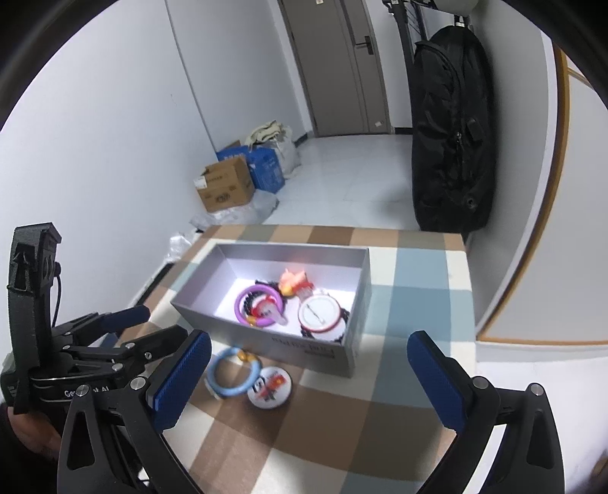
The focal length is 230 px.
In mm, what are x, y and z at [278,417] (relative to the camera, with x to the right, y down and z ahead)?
(-27, 129, 165)

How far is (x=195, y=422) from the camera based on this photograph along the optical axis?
0.167 meters

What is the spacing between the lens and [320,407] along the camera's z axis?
0.166 metres

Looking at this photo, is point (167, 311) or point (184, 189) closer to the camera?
point (167, 311)

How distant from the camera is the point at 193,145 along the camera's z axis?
107.4 centimetres

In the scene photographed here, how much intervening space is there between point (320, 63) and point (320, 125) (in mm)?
737

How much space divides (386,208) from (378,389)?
1048mm

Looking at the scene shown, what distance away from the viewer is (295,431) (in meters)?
0.153

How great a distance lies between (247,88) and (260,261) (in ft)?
5.825

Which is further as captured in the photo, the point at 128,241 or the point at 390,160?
the point at 390,160

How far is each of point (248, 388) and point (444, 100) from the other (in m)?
0.448

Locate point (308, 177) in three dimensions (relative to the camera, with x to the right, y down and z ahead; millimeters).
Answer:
(-13, -599, 1545)

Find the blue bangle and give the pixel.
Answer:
(234, 374)

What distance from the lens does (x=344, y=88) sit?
184.2cm

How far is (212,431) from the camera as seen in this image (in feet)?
0.524

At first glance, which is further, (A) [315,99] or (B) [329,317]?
(A) [315,99]

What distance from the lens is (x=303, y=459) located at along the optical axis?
5.28 inches

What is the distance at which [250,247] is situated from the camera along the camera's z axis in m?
0.253
